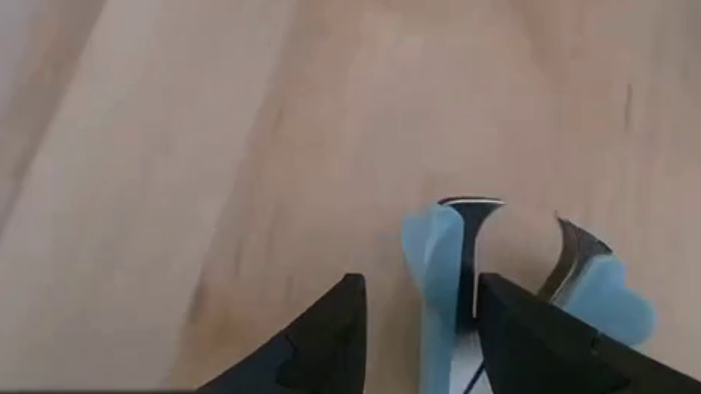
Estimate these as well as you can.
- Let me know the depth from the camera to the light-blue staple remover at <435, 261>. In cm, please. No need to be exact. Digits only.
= 10
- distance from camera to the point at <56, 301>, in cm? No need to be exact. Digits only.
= 11
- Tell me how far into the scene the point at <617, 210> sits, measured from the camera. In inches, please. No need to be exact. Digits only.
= 5
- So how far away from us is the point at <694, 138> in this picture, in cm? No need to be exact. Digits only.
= 14
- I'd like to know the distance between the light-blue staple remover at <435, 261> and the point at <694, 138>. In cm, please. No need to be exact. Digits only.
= 9
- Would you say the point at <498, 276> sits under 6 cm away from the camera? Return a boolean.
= False
